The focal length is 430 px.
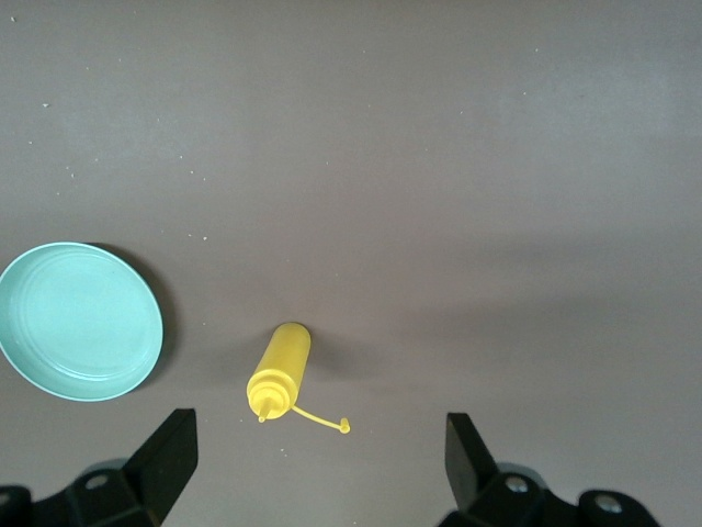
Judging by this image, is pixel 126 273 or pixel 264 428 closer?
pixel 126 273

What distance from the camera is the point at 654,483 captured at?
579 mm

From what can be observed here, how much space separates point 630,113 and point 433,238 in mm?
260

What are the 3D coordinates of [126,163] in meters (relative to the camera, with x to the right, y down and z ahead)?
(-0.259, -0.117, 0.480)

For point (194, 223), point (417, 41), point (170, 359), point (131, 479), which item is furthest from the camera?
point (170, 359)

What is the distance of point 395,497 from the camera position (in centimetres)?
58.2

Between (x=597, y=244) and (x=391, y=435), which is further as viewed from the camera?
(x=391, y=435)

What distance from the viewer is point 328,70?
0.461 meters

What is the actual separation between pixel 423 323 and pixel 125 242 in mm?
371

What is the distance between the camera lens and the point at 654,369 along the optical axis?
1.779 ft

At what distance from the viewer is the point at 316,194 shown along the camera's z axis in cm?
49.0

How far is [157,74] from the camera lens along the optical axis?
0.460m

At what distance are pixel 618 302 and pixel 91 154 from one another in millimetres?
651

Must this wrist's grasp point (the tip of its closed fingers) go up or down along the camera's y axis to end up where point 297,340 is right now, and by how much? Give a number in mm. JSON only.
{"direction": "down", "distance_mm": 25}

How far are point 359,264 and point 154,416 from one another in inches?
13.27

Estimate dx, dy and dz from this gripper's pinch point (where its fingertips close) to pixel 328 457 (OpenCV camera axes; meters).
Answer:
(-0.023, 0.198, 0.404)

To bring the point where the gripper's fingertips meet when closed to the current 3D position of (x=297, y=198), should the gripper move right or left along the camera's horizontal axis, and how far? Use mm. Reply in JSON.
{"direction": "left", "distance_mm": 54}

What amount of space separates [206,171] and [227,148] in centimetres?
3.6

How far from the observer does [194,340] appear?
529 millimetres

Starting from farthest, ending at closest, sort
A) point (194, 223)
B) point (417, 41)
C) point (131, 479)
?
point (194, 223) → point (417, 41) → point (131, 479)

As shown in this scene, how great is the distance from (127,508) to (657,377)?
2.099 feet

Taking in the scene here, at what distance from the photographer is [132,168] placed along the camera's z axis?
0.482 m

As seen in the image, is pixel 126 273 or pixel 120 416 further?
pixel 120 416

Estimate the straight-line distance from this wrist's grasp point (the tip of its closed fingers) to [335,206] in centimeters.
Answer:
35.4

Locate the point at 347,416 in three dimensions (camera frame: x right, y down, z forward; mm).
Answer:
(-9, 197, 553)

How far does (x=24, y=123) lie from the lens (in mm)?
470

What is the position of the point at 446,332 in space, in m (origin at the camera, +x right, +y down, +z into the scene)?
(0.116, 0.083, 0.527)
